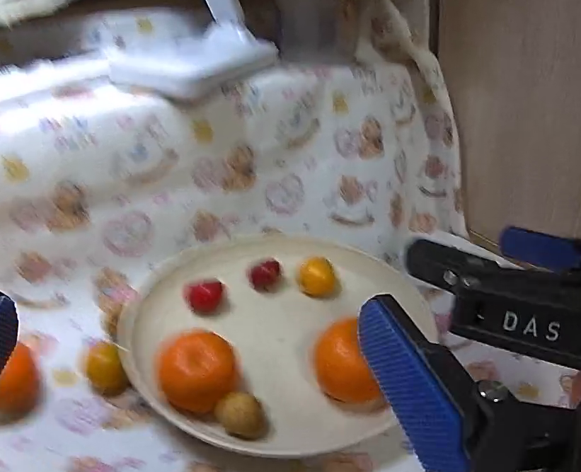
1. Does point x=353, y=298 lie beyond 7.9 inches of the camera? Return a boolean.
True
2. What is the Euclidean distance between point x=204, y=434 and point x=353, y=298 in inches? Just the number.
6.3
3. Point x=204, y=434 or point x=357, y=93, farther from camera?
point x=357, y=93
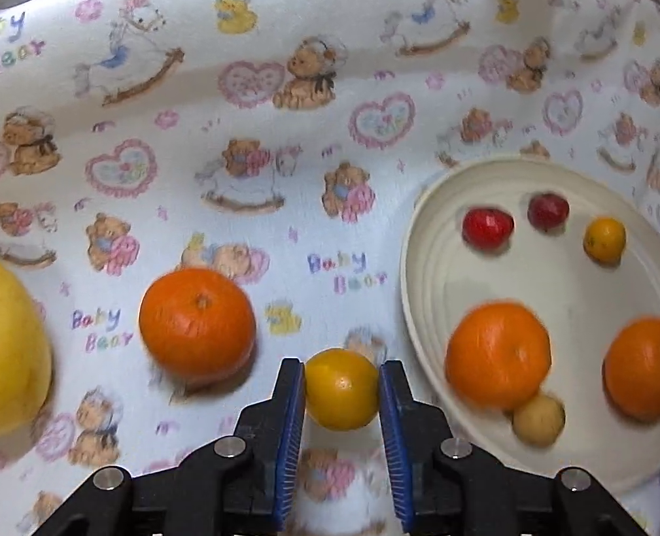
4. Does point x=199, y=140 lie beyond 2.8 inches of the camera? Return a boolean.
True
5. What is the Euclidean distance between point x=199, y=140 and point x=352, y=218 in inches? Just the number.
3.7
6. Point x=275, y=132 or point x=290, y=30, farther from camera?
point x=275, y=132
